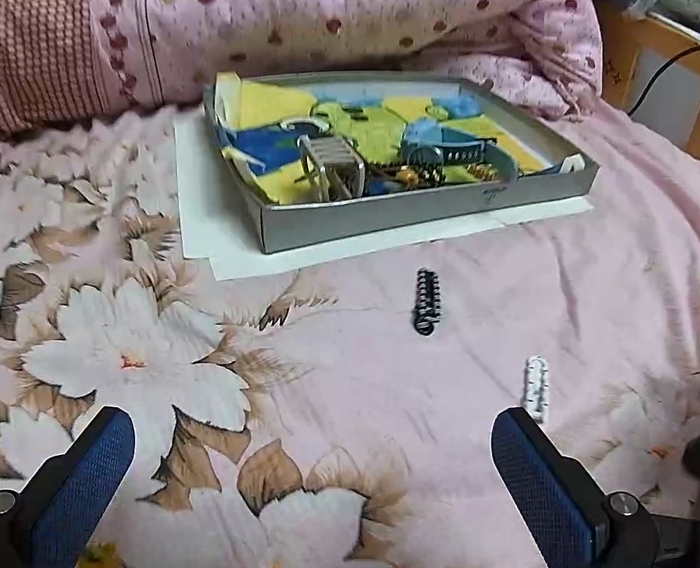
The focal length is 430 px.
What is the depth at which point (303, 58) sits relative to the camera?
435 millimetres

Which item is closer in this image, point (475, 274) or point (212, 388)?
point (212, 388)

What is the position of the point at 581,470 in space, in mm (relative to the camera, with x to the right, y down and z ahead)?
(52, 40, 78)

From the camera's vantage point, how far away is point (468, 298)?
26.1 centimetres

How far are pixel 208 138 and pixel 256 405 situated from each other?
292 millimetres

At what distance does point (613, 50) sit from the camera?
554 mm

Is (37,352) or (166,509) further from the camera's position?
(37,352)

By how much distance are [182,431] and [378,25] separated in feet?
1.44

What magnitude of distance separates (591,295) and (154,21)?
455mm

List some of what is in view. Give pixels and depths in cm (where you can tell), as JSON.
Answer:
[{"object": "black bracelet", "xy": [426, 303]}, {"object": "grey tray", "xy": [428, 216], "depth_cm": 30.9}, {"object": "white bracelet", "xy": [536, 386]}]

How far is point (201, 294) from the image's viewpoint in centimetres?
23.5

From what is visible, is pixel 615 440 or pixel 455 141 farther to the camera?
pixel 455 141

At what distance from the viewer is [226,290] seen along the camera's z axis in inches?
9.48

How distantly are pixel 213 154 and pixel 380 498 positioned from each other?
1.048ft

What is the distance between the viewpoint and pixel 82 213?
10.88 inches

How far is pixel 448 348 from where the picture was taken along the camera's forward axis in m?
0.23

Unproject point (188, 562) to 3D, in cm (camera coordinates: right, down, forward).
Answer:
(-5.8, 10.5, 12.6)

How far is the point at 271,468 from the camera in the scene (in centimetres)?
16.2
